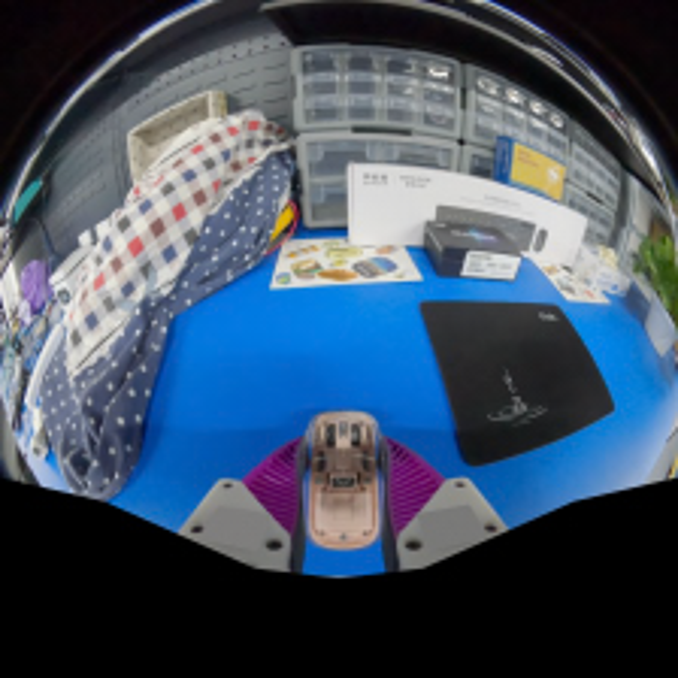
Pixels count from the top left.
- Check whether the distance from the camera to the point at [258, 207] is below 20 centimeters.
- No
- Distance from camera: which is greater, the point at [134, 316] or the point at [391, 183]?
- The point at [391, 183]
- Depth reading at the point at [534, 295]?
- 34.0 centimeters
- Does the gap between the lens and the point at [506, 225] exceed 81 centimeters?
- No
